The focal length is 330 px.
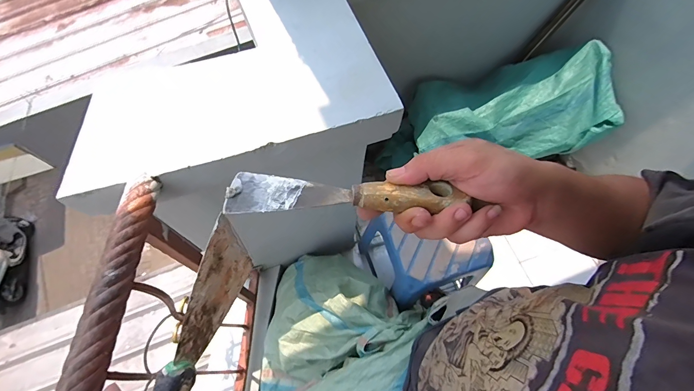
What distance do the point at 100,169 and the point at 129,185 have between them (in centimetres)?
6.5

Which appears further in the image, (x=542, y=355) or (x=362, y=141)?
(x=362, y=141)

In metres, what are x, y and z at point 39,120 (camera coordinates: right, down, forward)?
(-1.984, -0.484, 2.098)

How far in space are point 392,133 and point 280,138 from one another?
0.747 ft

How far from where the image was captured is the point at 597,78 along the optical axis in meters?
1.22

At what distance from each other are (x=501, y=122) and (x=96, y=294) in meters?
1.30

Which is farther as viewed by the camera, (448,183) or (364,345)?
(364,345)

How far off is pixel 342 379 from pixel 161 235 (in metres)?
0.60

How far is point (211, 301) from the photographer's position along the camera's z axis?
0.24 m

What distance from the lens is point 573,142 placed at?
1263mm

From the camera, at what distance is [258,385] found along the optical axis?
1080 mm

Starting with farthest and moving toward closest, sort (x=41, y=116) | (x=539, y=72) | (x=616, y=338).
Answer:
(x=41, y=116)
(x=539, y=72)
(x=616, y=338)

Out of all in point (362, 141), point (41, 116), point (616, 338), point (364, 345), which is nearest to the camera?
point (616, 338)

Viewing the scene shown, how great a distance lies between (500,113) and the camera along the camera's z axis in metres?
1.25

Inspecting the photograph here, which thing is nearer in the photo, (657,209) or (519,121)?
(657,209)

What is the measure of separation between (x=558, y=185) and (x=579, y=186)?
0.04m

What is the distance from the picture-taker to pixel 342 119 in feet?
1.85

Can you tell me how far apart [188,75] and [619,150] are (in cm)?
155.6

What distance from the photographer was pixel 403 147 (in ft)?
4.42

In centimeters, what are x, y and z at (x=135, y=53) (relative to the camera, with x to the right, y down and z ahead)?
(-153.0, -103.0, 235.8)

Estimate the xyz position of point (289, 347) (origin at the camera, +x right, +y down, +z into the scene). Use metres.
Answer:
(-0.172, 0.455, 0.973)

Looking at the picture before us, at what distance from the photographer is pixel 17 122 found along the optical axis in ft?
6.83

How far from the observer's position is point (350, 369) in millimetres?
855
